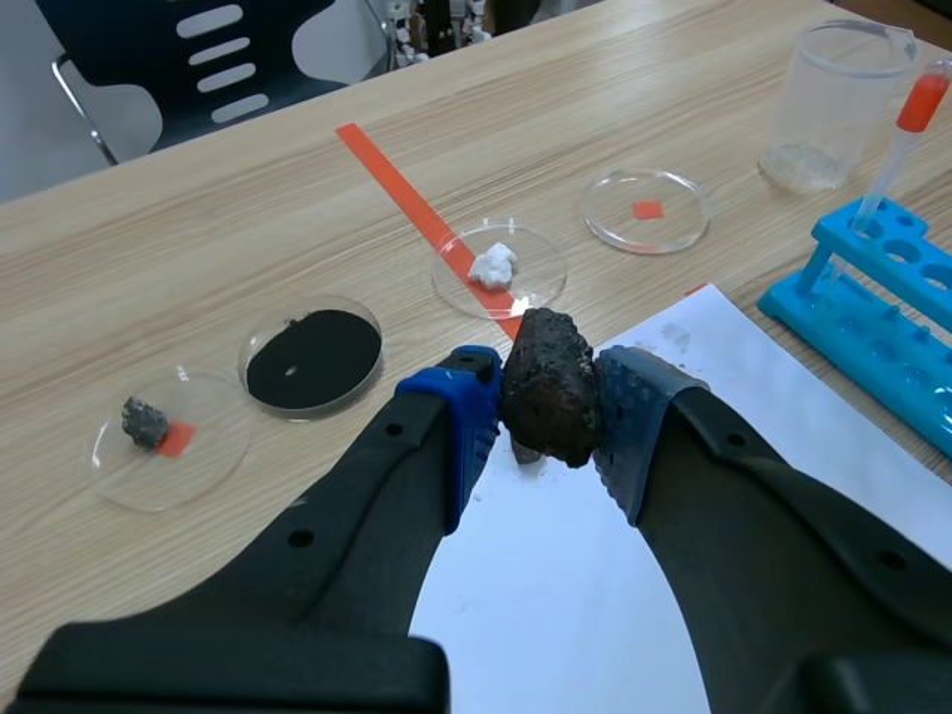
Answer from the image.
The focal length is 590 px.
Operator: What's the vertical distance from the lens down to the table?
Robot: ~288 millimetres.
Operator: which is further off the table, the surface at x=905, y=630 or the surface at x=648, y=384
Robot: The surface at x=905, y=630.
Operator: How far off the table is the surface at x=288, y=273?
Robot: ~0 millimetres.
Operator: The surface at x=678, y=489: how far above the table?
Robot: ~184 millimetres.
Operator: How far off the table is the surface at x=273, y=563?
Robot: ~216 millimetres.
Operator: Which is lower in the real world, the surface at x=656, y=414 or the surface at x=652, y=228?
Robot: The surface at x=652, y=228.
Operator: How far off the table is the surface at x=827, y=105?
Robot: ~67 millimetres.
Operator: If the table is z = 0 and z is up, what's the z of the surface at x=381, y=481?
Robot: ~207 millimetres.
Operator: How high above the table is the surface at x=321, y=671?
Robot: ~231 millimetres.
